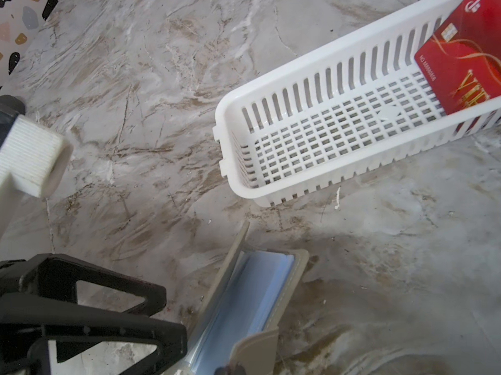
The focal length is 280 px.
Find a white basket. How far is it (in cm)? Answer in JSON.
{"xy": [342, 112], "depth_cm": 24.7}
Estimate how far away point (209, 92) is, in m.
0.317
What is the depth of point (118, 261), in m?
0.275
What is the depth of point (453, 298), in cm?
17.4
